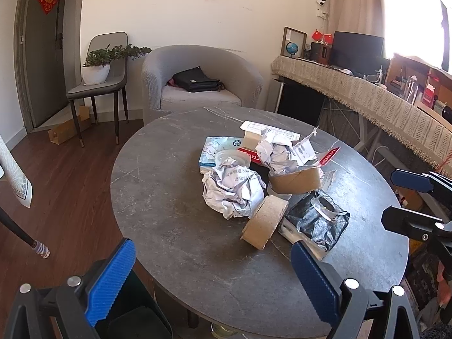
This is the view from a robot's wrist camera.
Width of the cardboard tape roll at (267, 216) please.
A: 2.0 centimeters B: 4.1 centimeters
A
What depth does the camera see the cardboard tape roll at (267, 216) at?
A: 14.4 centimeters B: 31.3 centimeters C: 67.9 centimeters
A
